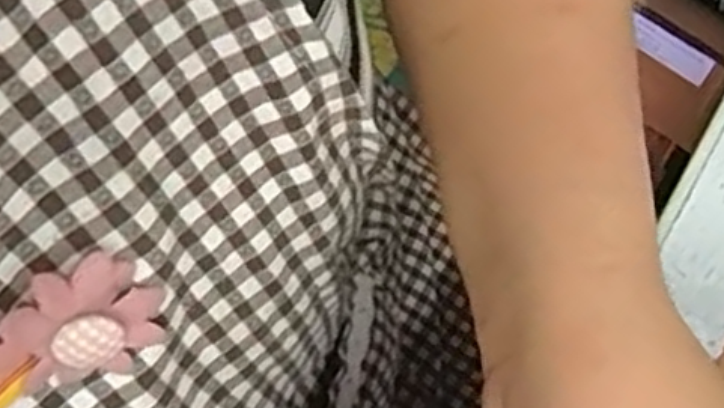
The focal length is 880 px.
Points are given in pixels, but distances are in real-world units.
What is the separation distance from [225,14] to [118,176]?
0.04m

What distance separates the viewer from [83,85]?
0.637ft

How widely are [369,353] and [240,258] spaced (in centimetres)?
16.5

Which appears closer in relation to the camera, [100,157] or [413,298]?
[100,157]

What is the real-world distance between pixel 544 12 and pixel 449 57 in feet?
0.10

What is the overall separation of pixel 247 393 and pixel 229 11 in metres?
0.11

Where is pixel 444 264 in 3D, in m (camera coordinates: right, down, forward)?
(0.046, 0.033, 0.478)

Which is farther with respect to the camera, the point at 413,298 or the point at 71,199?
the point at 413,298

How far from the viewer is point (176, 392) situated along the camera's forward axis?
23.8cm

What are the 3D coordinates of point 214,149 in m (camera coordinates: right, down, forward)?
(-0.033, -0.012, 0.216)

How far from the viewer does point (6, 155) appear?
0.19 metres

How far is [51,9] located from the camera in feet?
0.61

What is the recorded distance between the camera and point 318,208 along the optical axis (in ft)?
0.79

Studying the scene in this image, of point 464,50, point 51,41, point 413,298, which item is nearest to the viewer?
point 51,41

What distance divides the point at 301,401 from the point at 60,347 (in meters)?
0.18

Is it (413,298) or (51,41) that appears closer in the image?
(51,41)

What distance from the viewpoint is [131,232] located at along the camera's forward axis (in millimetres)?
209

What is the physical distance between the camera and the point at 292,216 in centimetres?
23.6

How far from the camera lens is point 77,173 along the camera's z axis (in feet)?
0.66

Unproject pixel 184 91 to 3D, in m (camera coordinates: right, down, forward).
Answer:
(-0.038, -0.025, 0.206)

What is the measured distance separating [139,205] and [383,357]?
208 millimetres

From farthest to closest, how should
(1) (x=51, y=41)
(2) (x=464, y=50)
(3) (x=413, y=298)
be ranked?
(3) (x=413, y=298), (2) (x=464, y=50), (1) (x=51, y=41)

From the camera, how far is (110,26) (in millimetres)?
191
